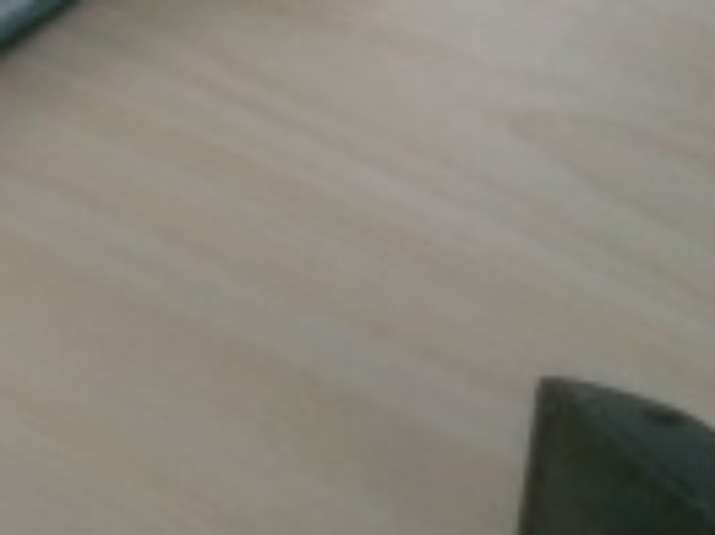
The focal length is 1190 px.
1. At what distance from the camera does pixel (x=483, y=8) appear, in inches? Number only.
9.1
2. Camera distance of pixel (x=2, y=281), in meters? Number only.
0.174
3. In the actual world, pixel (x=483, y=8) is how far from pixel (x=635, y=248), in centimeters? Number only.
5.7
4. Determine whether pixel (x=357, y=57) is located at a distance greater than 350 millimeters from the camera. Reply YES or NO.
NO
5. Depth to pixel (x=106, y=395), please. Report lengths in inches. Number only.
6.5
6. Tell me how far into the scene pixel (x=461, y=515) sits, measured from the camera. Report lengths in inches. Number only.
6.5
